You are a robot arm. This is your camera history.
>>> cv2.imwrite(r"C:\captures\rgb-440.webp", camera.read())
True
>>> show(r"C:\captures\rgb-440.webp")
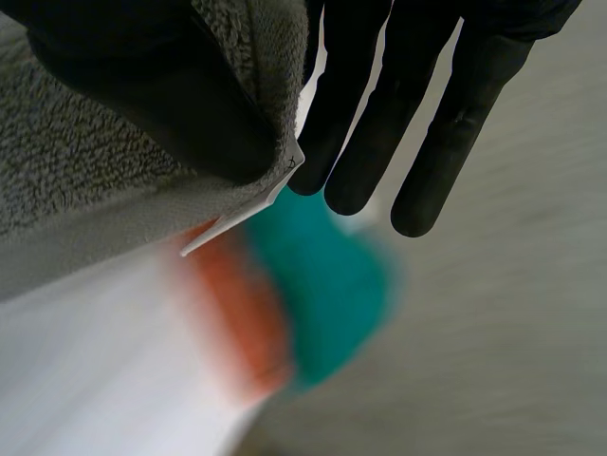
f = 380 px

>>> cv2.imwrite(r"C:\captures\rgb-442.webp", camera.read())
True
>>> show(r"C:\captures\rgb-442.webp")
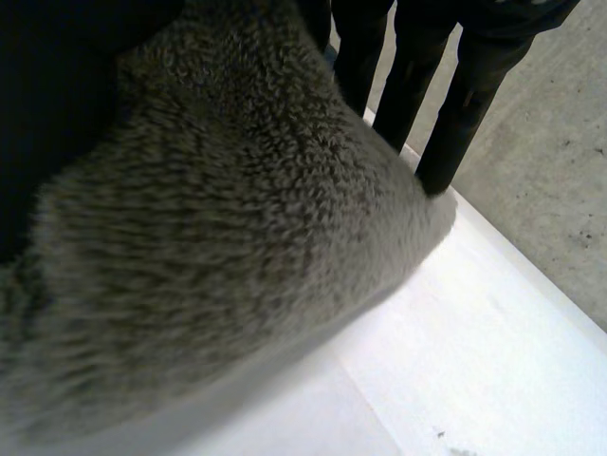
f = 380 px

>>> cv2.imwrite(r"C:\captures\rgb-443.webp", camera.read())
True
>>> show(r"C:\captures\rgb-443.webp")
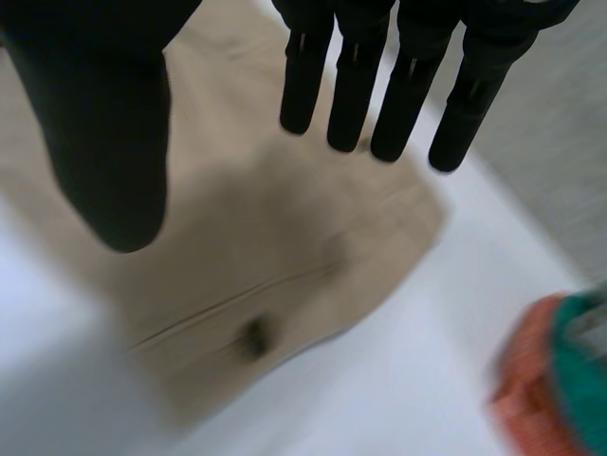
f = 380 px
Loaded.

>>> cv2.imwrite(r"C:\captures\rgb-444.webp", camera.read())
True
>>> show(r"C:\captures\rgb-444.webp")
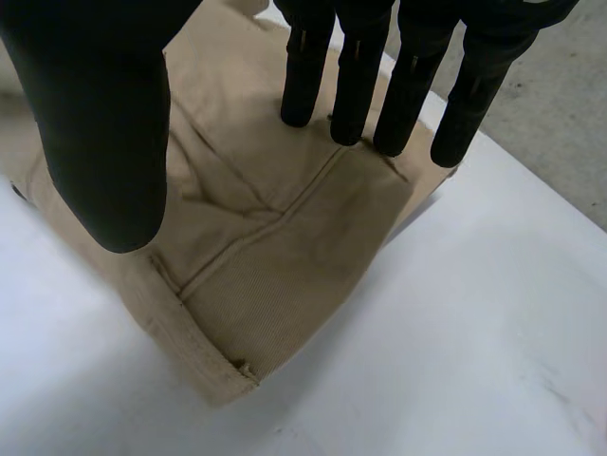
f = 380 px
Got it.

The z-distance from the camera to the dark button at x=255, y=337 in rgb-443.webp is 0.24 m.
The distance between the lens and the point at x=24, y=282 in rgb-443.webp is 0.18 m.
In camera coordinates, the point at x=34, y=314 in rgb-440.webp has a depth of 0.22 m.
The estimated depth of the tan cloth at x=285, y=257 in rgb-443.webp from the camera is 0.29 m.
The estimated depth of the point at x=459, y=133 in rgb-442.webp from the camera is 0.12 m.
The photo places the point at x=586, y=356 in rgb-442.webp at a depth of 0.32 m.
